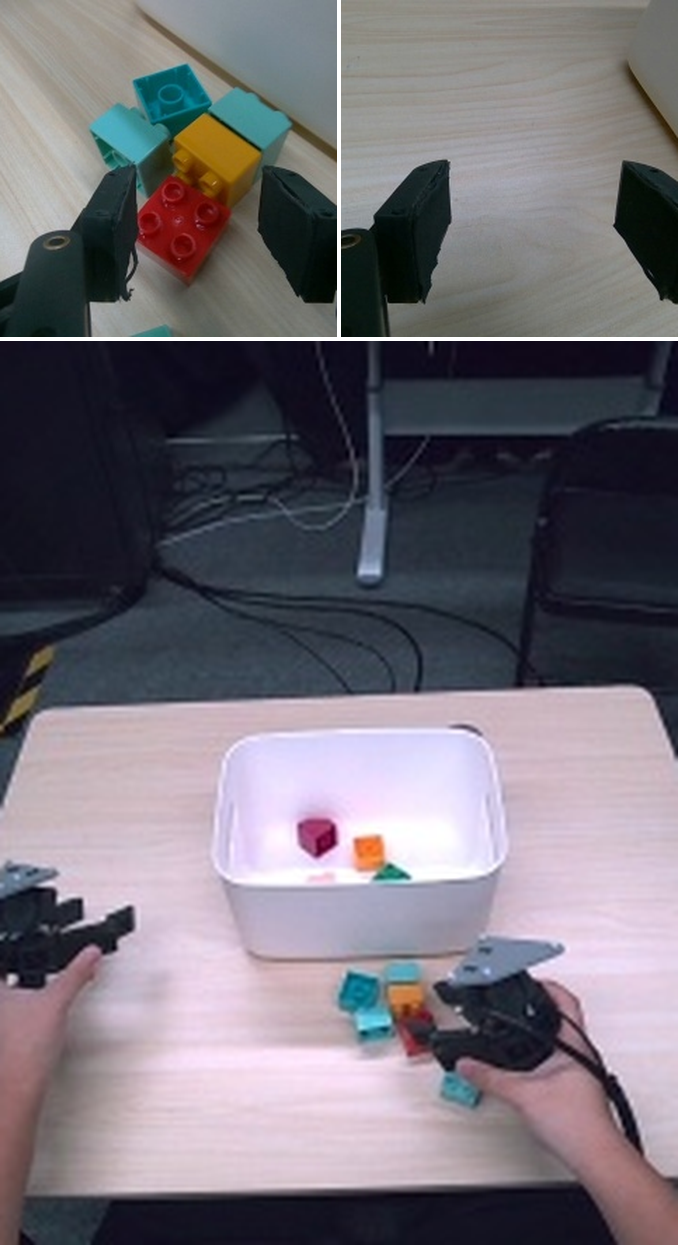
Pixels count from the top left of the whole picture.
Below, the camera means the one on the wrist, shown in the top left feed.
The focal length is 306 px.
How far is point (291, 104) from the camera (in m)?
0.15
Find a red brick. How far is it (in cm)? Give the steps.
Pixel: (180, 229)
Edge pixels: (145, 205), (211, 247)
Apparent span = sqrt((211 - 145)^2 + (247 - 205)^2) = 78 px
Actual span ≈ 3.1 cm
Depth = focal length * actual span / apparent span = 306 * 3.1 / 78 = 12.2 cm
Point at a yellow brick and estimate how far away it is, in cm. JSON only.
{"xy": [215, 156], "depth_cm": 12.2}
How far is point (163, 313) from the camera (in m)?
0.12
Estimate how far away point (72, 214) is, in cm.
14.7
